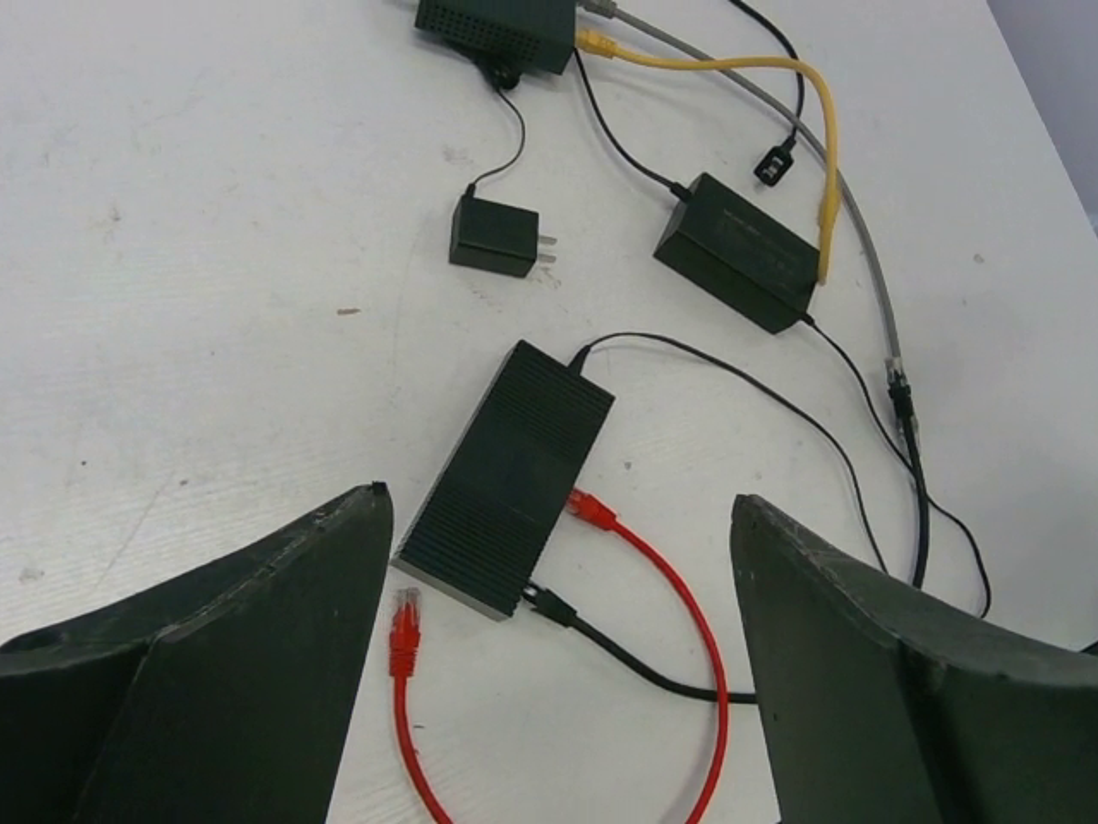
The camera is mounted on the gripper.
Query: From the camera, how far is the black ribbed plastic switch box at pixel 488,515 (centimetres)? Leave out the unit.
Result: 38.6
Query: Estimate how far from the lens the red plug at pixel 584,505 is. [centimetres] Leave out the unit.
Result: 41.8
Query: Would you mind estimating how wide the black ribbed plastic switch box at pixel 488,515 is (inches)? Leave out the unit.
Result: 2.5
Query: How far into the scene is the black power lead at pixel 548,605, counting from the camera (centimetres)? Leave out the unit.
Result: 39.5
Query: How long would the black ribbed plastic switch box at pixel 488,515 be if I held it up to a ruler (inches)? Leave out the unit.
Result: 5.5
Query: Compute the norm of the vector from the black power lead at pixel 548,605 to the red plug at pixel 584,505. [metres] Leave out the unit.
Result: 0.059
